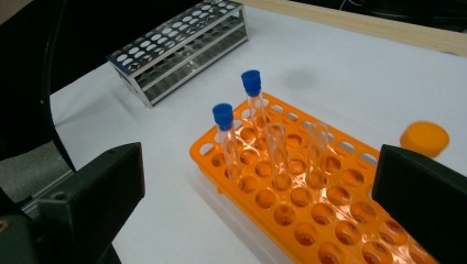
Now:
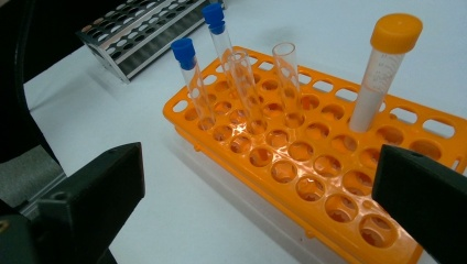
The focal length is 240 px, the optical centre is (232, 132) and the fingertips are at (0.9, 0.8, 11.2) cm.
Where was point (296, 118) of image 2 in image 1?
[319, 178]
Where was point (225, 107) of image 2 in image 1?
[250, 155]
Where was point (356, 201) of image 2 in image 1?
out of view
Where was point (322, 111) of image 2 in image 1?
[343, 175]
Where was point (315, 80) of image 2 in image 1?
[338, 140]
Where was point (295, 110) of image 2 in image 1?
[319, 171]
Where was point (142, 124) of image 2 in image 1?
[164, 154]
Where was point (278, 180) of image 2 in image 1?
[300, 242]
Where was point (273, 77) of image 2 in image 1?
[298, 131]
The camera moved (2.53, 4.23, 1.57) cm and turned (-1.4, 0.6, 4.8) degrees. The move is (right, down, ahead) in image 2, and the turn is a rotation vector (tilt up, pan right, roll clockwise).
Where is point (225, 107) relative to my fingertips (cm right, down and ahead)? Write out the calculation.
Match in image 1: (250, 155)
Lens distortion: small
Corrected for the turn = (250, 155) rotated by (1.4, -0.6, -4.8) degrees = (249, 148)
Shift in y = 148 - 107 = 41 px
Pixels from centre = 148 - 132 = 16 px
Depth = (focal length * move down - pixels from centre * move ahead) / shift = (240 * 4.23 - 16 * 1.57) / 41 = (1015.2 - 25.12) / 41 = 990.08 / 41 = 24.1 cm
Right of the camera = (x - centre x) * depth / focal length = (225 - 232) * 24.1 / 240 = -0.7 cm
Down from the camera = (y - centre y) * depth / focal length = (107 - 132) * 24.1 / 240 = -2.5 cm
From the fingertips = (right, down, depth) - fingertips = (-0.7, -2.5, 24.1) - (0.9, 0.8, 11.2) = (-1.6, -3.3, 12.9) cm
Between the fingers? no
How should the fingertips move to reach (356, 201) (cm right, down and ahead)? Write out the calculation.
Match in image 1: out of view, so can't triangulate
Estimated depth: about 15.3 cm
Right of the camera = (x - centre x) * depth / focal length = (356 - 232) * 15.3 / 240 = 7.9 cm
Down from the camera = (y - centre y) * depth / focal length = (201 - 132) * 15.3 / 240 = 4.4 cm
From the fingertips = (right, down, depth) - fingertips = (7.9, 4.4, 15.3) - (0.9, 0.8, 11.2) = (7.0, 3.6, 4.1) cm
Between the fingers? no
